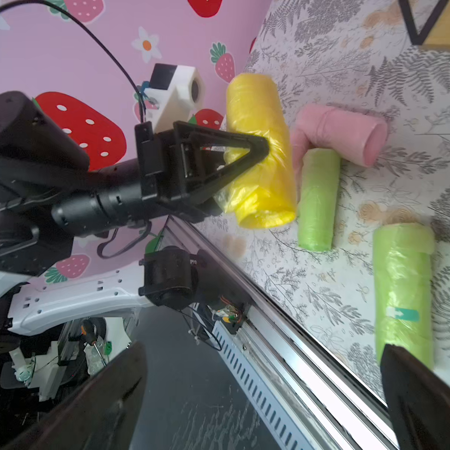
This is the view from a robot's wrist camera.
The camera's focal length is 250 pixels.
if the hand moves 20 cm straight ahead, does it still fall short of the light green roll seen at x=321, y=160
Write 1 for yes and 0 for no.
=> 1
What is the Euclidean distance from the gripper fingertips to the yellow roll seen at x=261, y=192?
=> About 12.6 cm.
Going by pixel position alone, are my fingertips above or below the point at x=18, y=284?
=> Below.
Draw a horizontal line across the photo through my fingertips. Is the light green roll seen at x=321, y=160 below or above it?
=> Above.
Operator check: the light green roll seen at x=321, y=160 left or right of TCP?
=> Right.
